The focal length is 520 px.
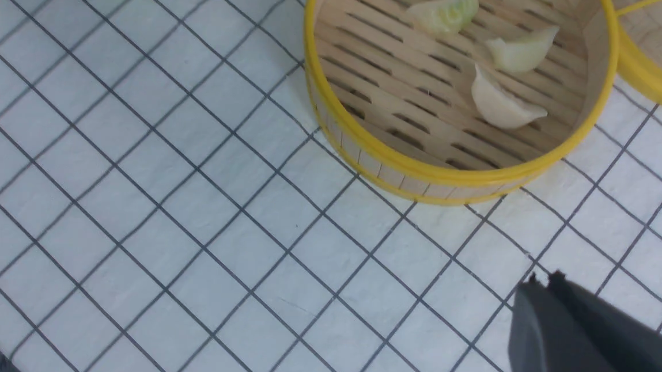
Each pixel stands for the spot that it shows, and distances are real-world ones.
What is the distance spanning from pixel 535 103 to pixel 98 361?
0.367 meters

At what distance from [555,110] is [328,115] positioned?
16.5 centimetres

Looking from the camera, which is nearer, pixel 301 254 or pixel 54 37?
pixel 301 254

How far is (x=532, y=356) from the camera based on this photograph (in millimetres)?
85

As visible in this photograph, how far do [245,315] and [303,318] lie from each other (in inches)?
1.67

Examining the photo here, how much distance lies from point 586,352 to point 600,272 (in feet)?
1.130

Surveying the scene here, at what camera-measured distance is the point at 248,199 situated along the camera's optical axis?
403 mm

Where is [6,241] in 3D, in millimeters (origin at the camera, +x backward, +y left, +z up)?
(-398, 243, -42)

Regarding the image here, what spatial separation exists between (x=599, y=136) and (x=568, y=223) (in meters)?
0.078

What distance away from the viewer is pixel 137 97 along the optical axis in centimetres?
42.7

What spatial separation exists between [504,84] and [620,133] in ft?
0.353

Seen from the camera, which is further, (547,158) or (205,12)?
(205,12)

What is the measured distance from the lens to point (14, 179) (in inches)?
16.17

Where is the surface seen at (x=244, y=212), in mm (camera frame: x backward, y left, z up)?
(-401, 66, -21)

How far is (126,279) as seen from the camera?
0.389 meters

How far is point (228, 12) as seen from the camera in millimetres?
444

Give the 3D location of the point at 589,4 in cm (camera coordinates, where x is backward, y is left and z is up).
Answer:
(-38.9, -19.2, 13.5)

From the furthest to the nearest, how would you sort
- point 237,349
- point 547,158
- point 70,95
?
1. point 70,95
2. point 237,349
3. point 547,158

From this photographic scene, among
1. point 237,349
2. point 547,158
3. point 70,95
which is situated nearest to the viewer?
point 547,158

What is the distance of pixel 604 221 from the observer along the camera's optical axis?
397mm

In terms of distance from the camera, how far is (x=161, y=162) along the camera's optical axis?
1.354 ft

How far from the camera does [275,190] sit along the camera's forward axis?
0.405 m

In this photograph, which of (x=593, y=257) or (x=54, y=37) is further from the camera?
(x=54, y=37)
